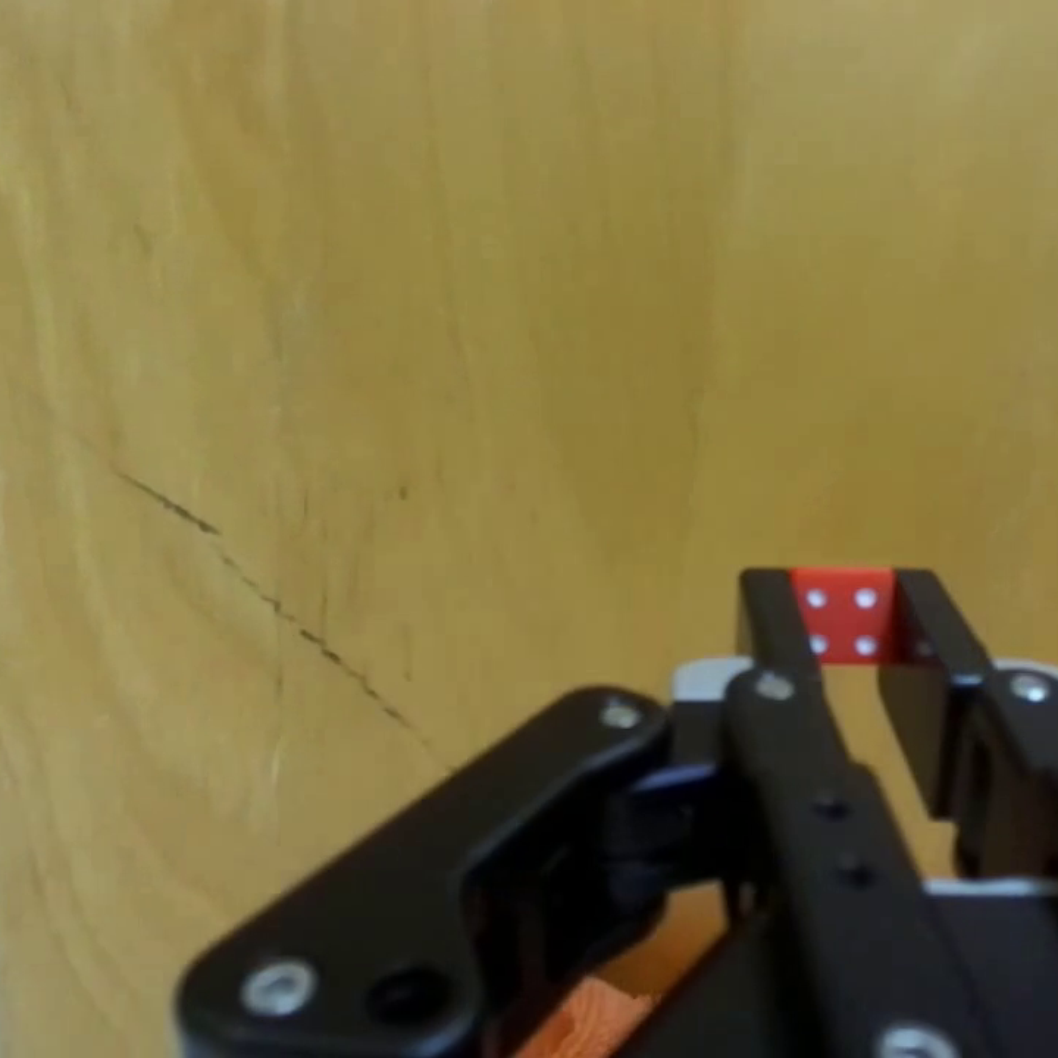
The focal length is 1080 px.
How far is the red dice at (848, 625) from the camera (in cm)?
16.9
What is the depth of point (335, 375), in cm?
20.0
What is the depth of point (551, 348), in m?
0.196
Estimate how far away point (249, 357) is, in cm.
20.0
